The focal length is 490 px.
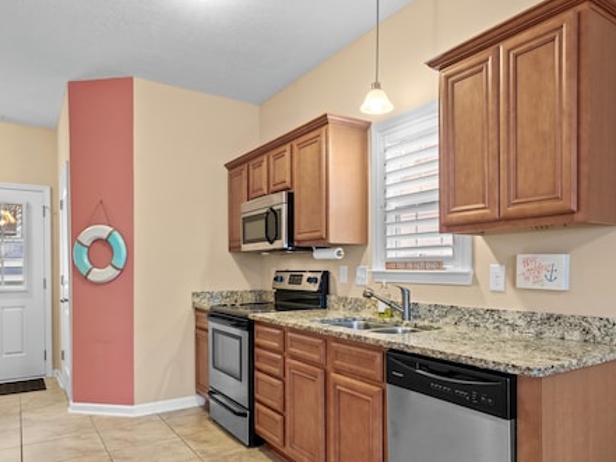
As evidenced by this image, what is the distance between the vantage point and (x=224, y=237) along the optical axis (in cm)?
461

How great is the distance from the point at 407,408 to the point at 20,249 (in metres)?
4.98

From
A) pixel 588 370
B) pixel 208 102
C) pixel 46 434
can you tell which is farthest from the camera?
pixel 208 102

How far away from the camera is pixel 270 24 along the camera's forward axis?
3.30 meters

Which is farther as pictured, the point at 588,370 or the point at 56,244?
the point at 56,244

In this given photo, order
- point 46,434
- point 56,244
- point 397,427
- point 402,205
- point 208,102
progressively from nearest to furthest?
point 397,427 < point 402,205 < point 46,434 < point 208,102 < point 56,244

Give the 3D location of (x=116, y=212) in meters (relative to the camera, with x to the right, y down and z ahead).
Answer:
(-1.55, -0.14, 4.20)

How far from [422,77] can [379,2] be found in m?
0.54

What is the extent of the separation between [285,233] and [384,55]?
137cm

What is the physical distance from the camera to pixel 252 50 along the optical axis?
3.69 meters

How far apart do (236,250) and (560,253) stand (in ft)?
9.77

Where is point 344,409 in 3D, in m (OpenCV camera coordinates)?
(0.18, 0.86, 2.33)

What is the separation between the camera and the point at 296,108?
165 inches

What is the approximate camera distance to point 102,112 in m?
4.27

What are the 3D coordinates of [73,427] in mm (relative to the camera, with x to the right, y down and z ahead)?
(-1737, 1471, 3764)

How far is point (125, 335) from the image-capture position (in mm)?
4138

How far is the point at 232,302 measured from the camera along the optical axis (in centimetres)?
458

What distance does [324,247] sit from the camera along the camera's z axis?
11.8 ft

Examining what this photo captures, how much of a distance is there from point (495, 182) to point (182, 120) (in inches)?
126

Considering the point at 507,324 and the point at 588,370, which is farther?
the point at 507,324

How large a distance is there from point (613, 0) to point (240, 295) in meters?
3.66

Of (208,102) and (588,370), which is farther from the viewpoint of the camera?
(208,102)

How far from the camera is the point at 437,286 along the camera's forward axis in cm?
267
